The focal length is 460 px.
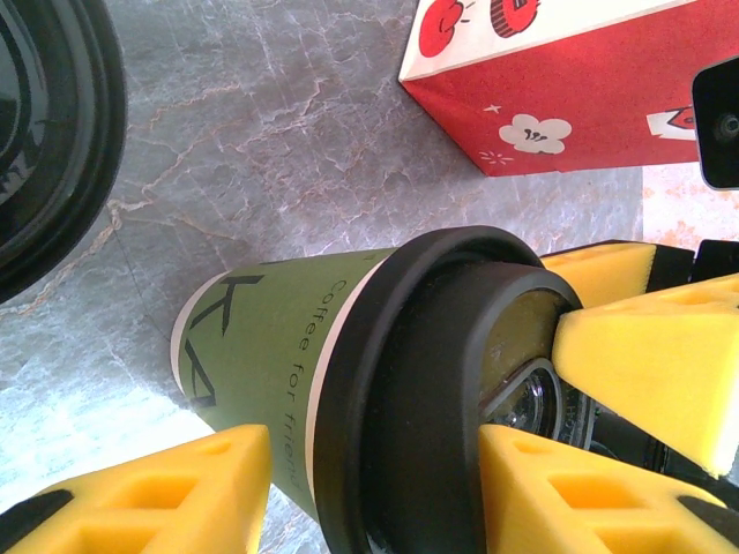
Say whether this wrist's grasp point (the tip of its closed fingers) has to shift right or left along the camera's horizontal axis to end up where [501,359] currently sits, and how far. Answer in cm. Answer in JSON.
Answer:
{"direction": "right", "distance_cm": 2.9}

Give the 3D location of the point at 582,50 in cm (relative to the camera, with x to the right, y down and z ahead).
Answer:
(9.0, -9.4, 18.6)

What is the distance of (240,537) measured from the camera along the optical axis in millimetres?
75

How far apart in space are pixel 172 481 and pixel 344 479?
2.8 cm

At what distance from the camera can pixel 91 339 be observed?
14.6 centimetres

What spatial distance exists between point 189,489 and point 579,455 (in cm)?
6.3

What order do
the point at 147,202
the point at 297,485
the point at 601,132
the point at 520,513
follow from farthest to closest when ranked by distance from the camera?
1. the point at 601,132
2. the point at 147,202
3. the point at 297,485
4. the point at 520,513

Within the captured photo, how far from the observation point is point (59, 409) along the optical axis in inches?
5.55

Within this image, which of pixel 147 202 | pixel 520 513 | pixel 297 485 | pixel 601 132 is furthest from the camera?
pixel 601 132

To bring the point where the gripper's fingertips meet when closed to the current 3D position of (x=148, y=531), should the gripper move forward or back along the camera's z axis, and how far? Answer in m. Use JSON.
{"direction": "back", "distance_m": 0.036}

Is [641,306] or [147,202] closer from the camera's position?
[641,306]

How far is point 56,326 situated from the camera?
0.455ft

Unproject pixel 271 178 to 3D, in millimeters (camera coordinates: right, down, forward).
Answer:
(-39, -42, 192)

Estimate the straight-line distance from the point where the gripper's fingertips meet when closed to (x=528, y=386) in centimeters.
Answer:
4.3

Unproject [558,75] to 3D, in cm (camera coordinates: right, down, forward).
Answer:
(8.7, -9.0, 20.1)

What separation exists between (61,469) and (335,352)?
11.5 centimetres

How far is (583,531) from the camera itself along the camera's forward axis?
0.182 ft

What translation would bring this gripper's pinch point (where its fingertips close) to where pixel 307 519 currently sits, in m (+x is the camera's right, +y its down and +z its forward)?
(-0.028, 0.082, 0.123)

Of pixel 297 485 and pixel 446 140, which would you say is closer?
pixel 297 485

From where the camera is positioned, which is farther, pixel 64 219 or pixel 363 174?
pixel 363 174

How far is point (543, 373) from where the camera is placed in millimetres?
113

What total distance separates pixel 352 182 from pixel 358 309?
0.480ft

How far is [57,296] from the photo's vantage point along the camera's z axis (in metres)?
0.14

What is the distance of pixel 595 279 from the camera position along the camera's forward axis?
15.6cm

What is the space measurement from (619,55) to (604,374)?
145 mm

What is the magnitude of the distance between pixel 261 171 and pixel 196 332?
0.250ft

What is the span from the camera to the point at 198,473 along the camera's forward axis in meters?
0.07
